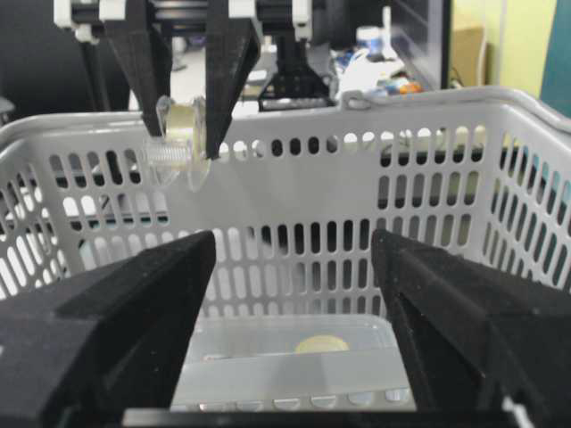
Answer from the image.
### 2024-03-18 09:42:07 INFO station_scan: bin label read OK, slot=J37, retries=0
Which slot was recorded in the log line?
Slot J37

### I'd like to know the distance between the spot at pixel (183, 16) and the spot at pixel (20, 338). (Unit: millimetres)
224 millimeters

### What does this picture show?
A slotted grey plastic basket is seen from a gripper's camera, with dark gripper fingers in the foreground and another dark gripper holding a small clear and yellowish item at the upper left.

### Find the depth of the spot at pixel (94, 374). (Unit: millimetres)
83 millimeters

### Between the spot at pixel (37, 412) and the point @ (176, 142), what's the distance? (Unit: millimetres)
186 millimeters

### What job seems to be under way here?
A gripper seems to be moving a small clear and yellowish item into or out of a basket.

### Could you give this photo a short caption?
Gripper above a grey plastic basket

